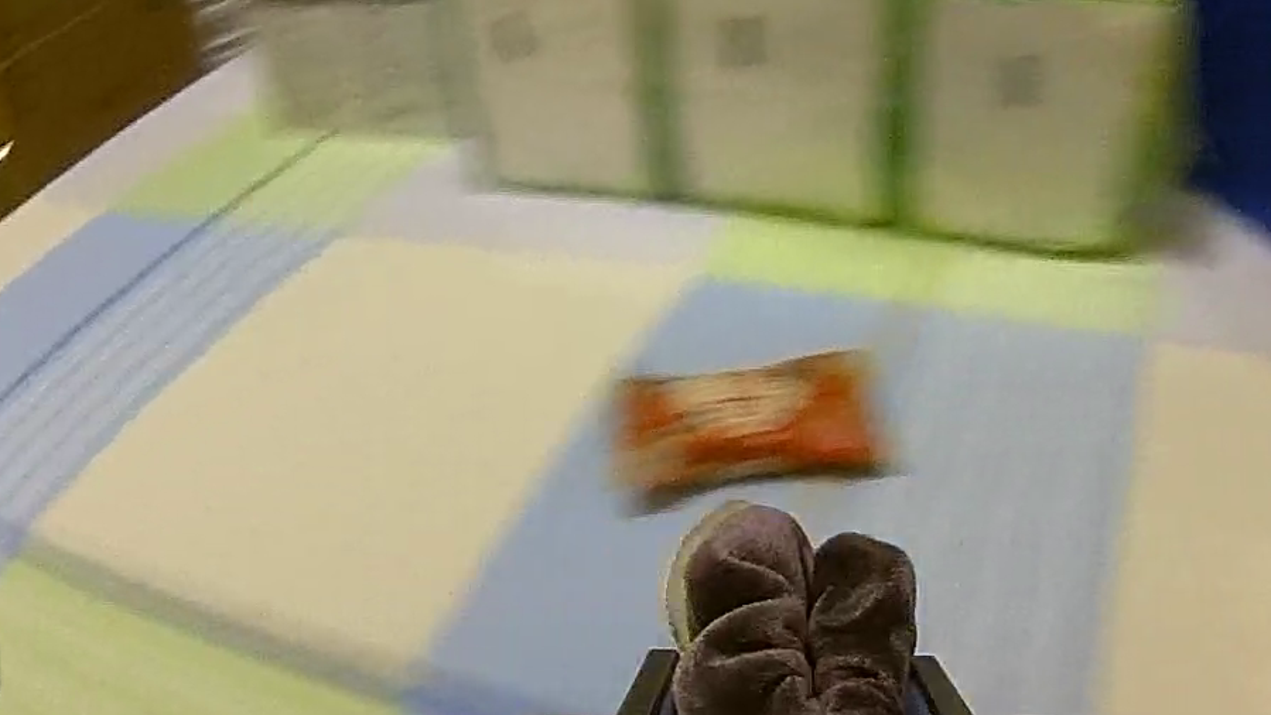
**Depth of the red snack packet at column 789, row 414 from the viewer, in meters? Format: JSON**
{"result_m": 0.266}

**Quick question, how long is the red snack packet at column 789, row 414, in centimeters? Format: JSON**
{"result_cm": 6.6}

